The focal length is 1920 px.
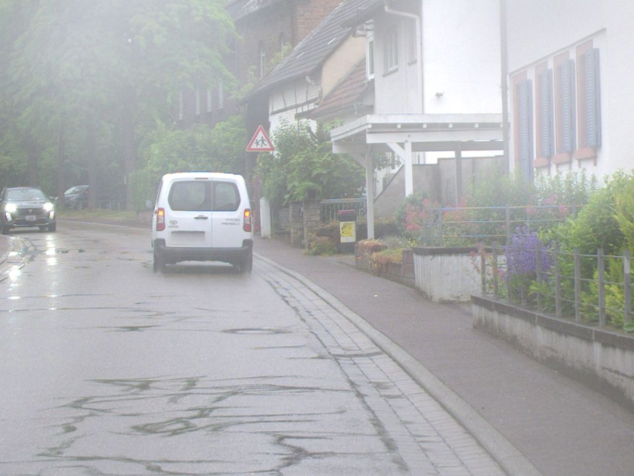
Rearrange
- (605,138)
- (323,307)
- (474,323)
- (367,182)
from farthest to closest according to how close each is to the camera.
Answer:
1. (367,182)
2. (605,138)
3. (323,307)
4. (474,323)

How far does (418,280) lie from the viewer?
28.7m

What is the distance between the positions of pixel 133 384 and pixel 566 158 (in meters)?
16.6

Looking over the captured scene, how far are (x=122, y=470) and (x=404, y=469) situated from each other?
162 cm

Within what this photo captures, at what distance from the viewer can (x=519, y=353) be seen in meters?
17.1

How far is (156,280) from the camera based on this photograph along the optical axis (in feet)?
102

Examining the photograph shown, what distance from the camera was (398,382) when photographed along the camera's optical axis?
610 inches

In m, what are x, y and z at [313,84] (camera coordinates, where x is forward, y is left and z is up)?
(62.20, 0.12, 4.95)

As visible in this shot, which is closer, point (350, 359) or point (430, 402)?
point (430, 402)

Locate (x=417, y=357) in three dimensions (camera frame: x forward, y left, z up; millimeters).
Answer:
(17334, -907, -1071)

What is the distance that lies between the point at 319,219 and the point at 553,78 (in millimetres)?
14497

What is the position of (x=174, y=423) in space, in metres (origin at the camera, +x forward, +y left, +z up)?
(12.74, 0.94, -1.22)

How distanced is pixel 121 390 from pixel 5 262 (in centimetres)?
2437

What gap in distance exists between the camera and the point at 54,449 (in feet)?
37.9

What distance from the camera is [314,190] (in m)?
42.4

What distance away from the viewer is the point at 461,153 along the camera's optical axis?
134ft

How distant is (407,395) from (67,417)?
3.21 m

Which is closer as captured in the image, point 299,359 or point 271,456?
point 271,456

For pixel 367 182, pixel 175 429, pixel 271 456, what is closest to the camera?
pixel 271 456

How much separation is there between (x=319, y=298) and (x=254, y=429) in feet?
48.3

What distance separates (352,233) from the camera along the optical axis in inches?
1627

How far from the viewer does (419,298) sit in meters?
25.6

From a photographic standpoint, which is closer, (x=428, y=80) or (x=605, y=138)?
(x=605, y=138)
